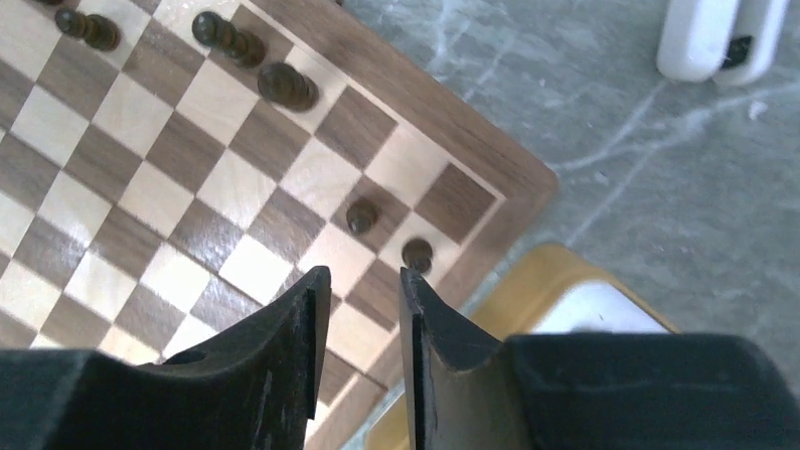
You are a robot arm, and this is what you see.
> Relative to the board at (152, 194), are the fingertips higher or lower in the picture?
Lower.
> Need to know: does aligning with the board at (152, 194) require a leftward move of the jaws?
Yes.
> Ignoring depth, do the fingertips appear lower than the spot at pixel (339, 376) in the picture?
No.
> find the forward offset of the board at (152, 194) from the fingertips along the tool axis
2.8 inches.
